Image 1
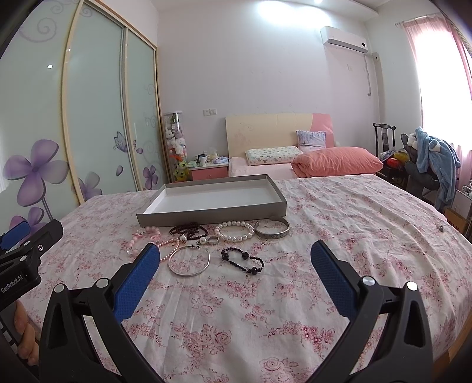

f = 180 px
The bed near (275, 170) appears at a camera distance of 1.71 m.
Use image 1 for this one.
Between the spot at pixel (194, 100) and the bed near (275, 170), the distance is 1.42 m.
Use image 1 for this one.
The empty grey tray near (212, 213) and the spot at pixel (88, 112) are 1.29 m apart.
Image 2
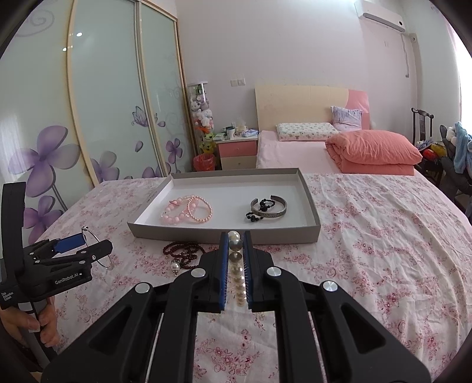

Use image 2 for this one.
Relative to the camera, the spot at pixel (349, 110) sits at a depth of 1.69 m.
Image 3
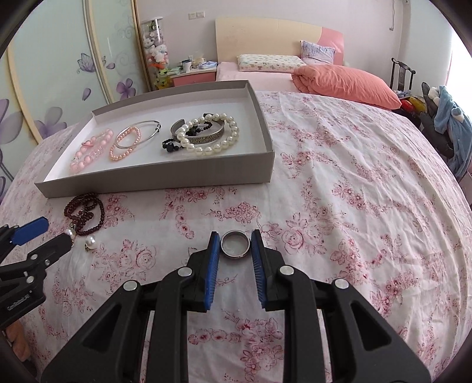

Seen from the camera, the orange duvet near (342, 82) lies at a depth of 0.77 m.
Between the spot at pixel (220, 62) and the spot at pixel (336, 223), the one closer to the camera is the spot at pixel (336, 223).
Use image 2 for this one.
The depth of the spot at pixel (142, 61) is 1.13 m.
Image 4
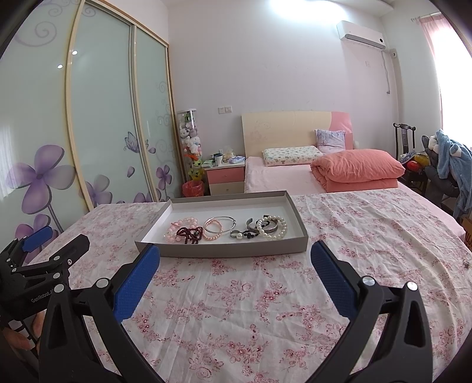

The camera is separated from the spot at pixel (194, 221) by 0.40 m.
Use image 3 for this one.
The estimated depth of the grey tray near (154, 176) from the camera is 0.14 m.
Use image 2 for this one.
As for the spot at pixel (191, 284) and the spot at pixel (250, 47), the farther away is the spot at pixel (250, 47).
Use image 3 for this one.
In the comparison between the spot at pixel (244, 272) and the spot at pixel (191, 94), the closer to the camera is the spot at pixel (244, 272).
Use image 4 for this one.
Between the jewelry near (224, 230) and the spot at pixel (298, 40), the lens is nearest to the jewelry near (224, 230).
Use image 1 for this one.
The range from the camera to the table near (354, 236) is 0.26 m.
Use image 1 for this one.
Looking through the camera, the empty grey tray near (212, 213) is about 0.35 m away.
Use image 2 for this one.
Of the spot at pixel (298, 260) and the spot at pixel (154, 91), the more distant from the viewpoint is the spot at pixel (154, 91).
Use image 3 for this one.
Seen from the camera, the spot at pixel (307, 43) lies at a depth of 1.34 m.
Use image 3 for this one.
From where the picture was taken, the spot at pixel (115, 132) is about 0.24 m away.
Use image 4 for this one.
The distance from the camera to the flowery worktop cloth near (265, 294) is 0.22 m.
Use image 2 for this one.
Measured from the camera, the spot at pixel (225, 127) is 2.23 m away.
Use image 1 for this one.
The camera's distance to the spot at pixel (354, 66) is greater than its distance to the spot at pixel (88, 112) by 1.01 m.
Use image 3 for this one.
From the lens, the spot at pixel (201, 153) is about 0.18 m away.
